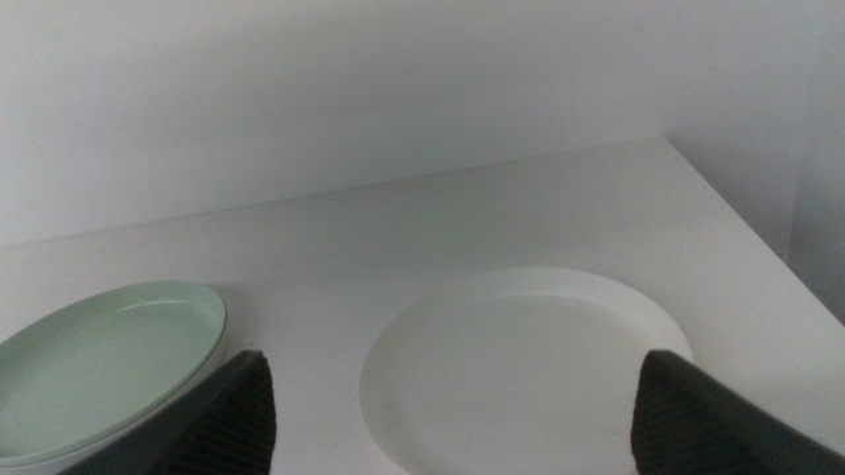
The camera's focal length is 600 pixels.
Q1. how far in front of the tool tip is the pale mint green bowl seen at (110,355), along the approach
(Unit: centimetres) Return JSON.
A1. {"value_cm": 28.8}

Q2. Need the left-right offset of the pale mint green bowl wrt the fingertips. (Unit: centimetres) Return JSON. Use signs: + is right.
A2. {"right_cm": -24.0}

